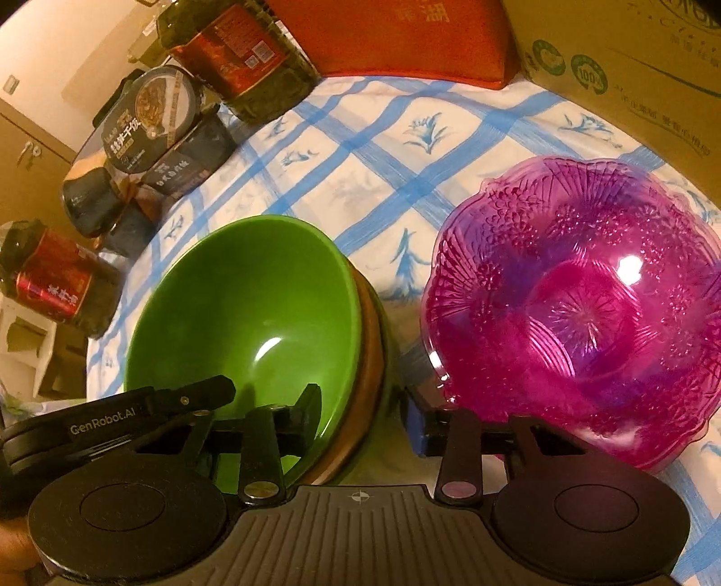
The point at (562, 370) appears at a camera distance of 16.9 centimeters.
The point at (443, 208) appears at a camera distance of 25.4 centimeters.
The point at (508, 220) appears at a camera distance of 19.0 centimeters.
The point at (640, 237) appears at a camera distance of 15.0 centimeters.
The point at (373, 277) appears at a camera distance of 26.1 centimeters.
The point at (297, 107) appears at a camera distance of 45.3 centimeters.
